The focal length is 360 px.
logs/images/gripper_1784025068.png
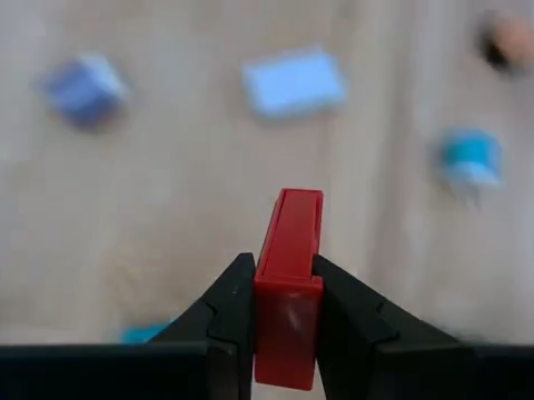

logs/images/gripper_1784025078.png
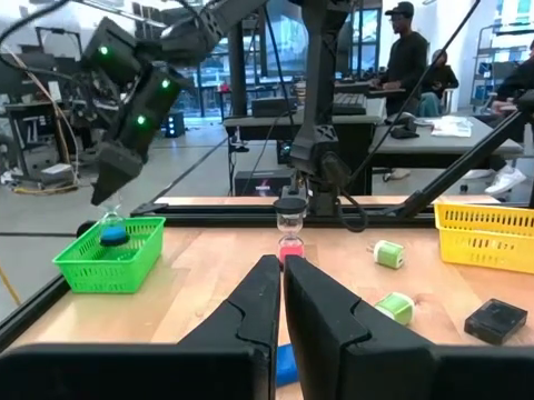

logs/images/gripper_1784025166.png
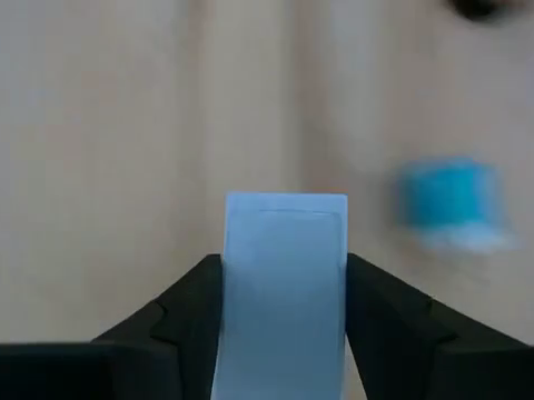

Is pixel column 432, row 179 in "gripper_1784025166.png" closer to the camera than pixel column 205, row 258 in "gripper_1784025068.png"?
yes
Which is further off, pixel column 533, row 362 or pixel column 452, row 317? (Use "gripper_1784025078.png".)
pixel column 452, row 317
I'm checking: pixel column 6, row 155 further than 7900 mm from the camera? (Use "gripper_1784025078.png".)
no
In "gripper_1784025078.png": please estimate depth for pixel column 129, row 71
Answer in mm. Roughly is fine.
458 mm
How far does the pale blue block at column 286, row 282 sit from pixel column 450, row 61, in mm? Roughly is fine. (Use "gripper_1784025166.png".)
147 mm
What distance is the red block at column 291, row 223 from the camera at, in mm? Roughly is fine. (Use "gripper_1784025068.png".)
108 mm
